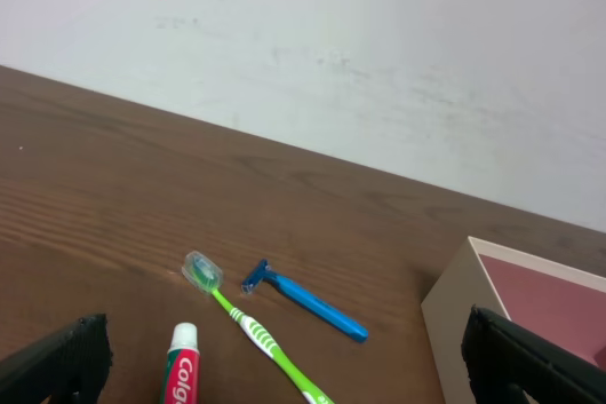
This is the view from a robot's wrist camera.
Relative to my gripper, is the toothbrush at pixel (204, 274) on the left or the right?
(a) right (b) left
(b)
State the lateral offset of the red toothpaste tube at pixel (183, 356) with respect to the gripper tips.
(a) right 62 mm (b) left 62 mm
(b)
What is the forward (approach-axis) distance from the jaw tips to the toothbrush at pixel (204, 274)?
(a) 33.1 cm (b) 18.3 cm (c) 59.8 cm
(b)
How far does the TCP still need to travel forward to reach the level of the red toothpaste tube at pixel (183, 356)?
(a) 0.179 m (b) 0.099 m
(b)
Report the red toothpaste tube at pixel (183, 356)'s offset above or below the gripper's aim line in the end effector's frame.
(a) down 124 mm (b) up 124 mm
(a)
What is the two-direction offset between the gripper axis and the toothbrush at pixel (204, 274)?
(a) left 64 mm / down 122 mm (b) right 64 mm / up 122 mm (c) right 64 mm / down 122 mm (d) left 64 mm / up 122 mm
(a)
